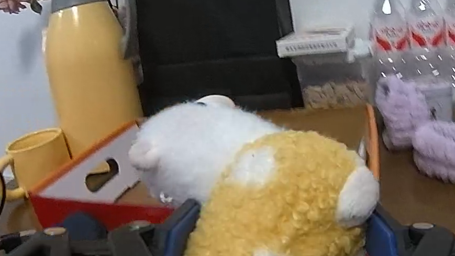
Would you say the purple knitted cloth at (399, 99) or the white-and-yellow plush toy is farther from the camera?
The purple knitted cloth.
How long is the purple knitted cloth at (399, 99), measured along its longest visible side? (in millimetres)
94 mm.
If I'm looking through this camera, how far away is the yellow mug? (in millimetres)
464 mm.
